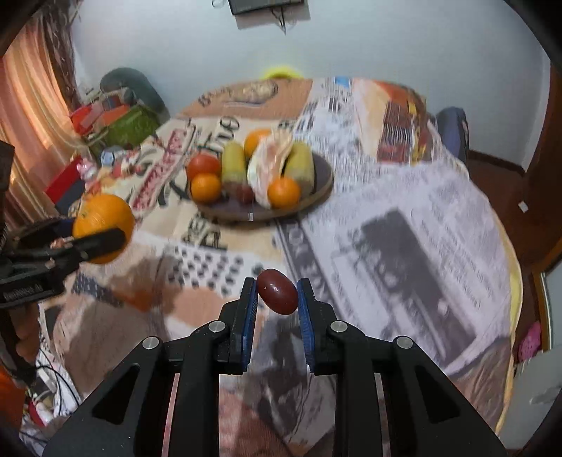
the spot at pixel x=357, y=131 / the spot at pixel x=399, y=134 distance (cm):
8
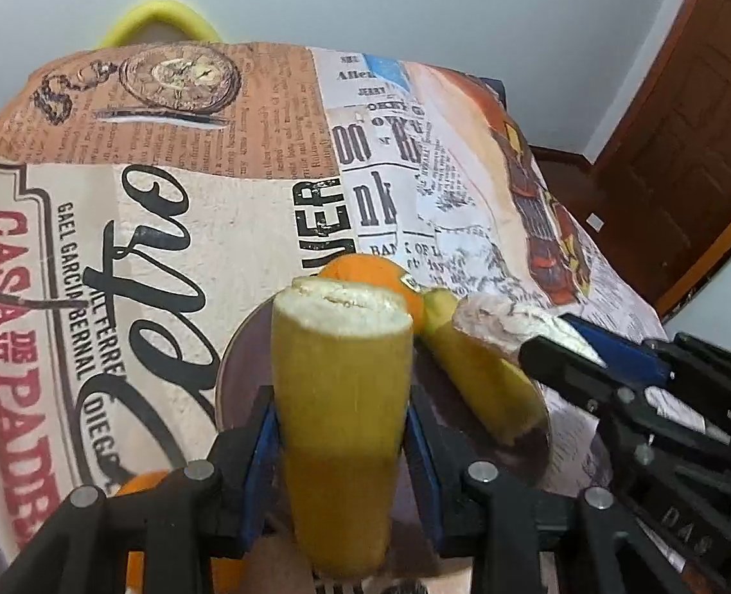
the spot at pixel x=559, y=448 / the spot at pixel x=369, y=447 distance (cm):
19
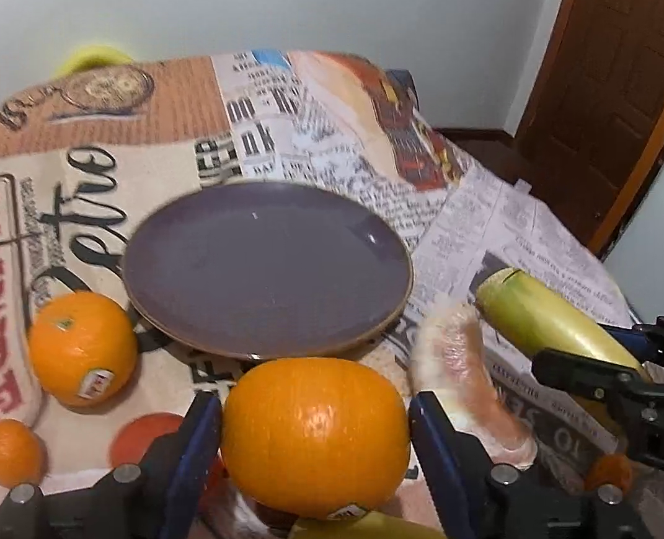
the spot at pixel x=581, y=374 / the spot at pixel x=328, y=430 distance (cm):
12
